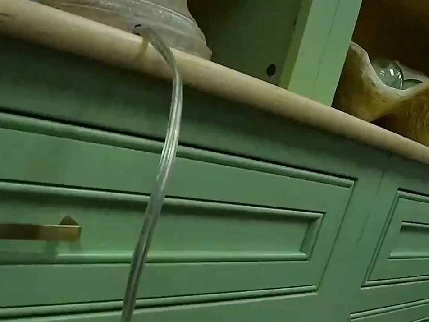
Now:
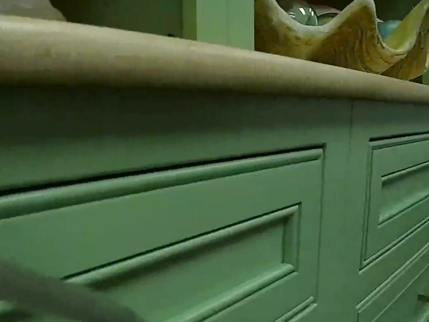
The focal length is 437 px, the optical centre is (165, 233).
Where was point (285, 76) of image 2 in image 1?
[333, 122]
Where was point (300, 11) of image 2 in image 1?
[390, 71]
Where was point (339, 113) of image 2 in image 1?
[375, 160]
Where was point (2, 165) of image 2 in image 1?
[158, 124]
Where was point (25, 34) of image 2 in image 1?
[195, 65]
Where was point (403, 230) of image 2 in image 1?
[412, 274]
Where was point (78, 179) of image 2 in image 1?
[191, 145]
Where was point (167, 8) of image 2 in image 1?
[276, 45]
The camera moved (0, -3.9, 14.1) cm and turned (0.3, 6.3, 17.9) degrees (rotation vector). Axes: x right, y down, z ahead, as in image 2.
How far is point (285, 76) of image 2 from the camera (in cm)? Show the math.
In image 1: (333, 122)
Lens distortion: small
Corrected for the turn = (333, 122) rotated by (-0.3, -6.3, -17.9) degrees = (240, 90)
Shift in x = 240 - 285 = -45 px
Pixels from centre = 240 - 165 = 75 px
Depth = (focal length * move right - pixels from centre * move ahead) / shift = (437 * 0 - 75 * 14.1) / (-45) = (0 - 1057.5) / (-45) = -1057.5 / (-45) = 23.5 cm
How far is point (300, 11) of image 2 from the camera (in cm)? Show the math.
In image 1: (390, 71)
Lens distortion: too large to triangulate
Estimated depth ~ 73.5 cm
